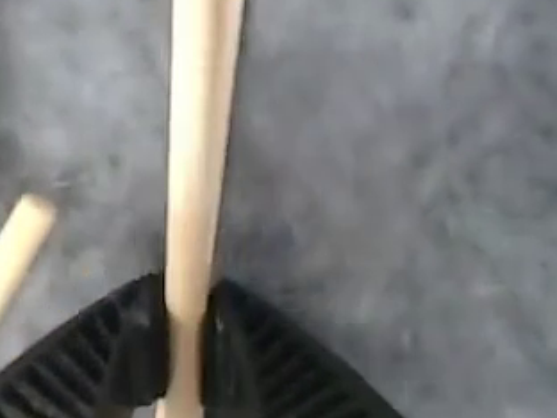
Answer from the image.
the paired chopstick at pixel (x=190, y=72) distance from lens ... 11.1 centimeters
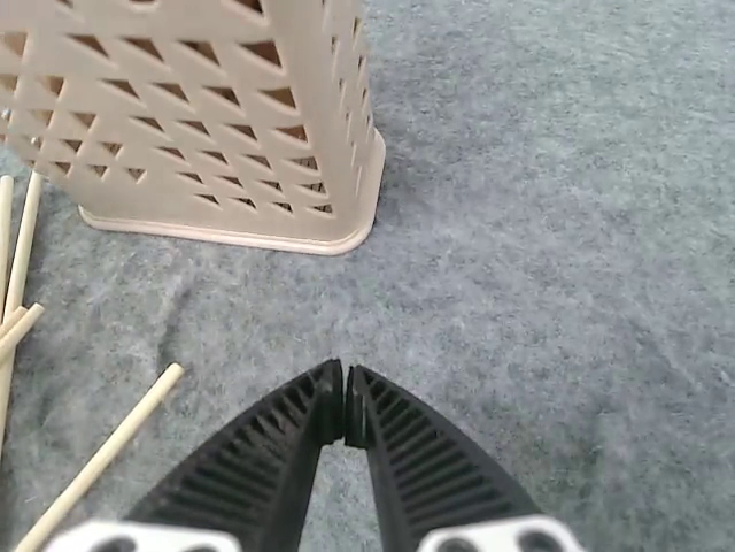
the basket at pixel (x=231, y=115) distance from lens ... 17.1 centimeters
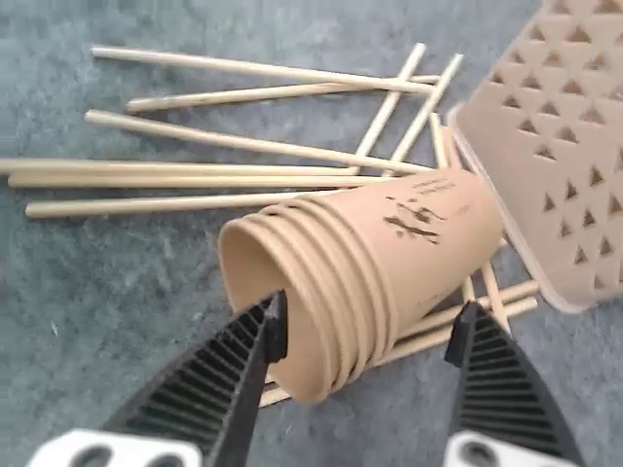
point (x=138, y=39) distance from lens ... 24.5 centimeters
